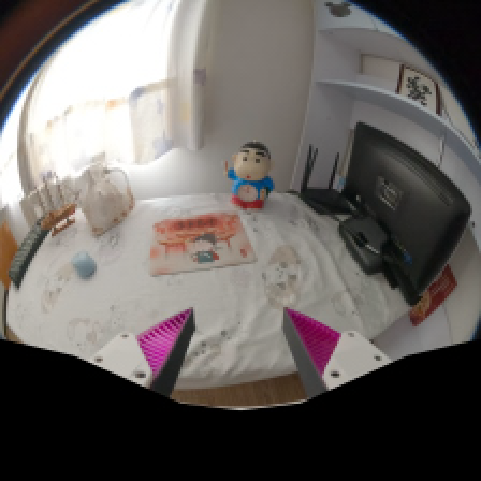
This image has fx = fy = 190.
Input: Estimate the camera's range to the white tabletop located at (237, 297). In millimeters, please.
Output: About 387 mm from the camera.
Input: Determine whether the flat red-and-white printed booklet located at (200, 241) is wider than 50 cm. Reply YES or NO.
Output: NO
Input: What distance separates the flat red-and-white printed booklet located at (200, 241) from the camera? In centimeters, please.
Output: The camera is 49.3 cm from the flat red-and-white printed booklet located at (200, 241).
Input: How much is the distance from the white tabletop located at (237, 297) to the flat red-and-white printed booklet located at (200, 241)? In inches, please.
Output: Just about 7.3 in.
